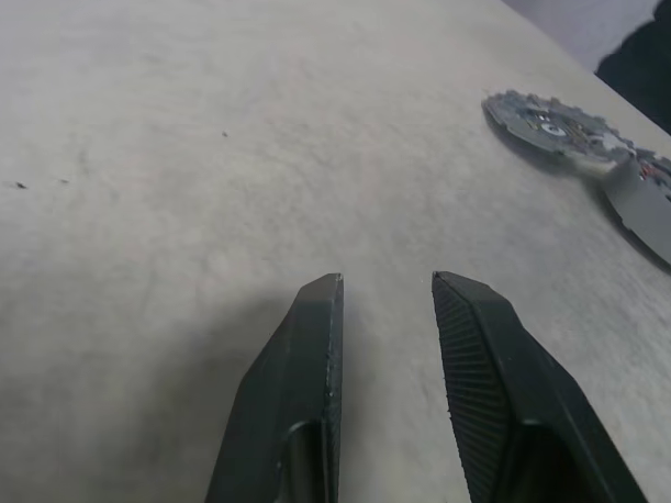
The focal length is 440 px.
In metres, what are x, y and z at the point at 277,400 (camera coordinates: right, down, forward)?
(-0.009, 0.023, 0.067)

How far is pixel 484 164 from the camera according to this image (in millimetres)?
203

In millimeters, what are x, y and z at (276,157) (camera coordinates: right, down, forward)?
(-19, -31, 142)

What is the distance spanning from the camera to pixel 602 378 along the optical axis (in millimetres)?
139

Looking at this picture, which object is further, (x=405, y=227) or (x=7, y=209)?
(x=405, y=227)

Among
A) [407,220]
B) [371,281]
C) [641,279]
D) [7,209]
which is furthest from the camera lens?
[641,279]

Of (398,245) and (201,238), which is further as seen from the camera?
(398,245)

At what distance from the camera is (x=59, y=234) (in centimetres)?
9.4

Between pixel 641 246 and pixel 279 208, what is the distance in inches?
7.83

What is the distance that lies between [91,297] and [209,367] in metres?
0.029

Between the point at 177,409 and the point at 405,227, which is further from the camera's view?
the point at 405,227

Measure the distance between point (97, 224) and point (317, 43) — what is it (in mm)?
153

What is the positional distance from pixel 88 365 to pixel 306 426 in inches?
1.75

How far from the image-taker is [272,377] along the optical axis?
0.072 meters

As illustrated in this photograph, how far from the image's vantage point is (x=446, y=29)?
1.088ft

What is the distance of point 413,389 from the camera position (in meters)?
0.096

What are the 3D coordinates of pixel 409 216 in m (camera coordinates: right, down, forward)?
(0.026, -0.012, 0.153)

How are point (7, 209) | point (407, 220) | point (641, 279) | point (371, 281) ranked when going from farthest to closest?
1. point (641, 279)
2. point (407, 220)
3. point (371, 281)
4. point (7, 209)

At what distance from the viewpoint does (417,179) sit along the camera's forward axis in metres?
0.170

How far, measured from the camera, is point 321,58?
20.1cm

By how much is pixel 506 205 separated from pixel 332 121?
83mm

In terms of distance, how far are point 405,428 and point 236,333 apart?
0.040 m

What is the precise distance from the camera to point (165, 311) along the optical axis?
91 mm
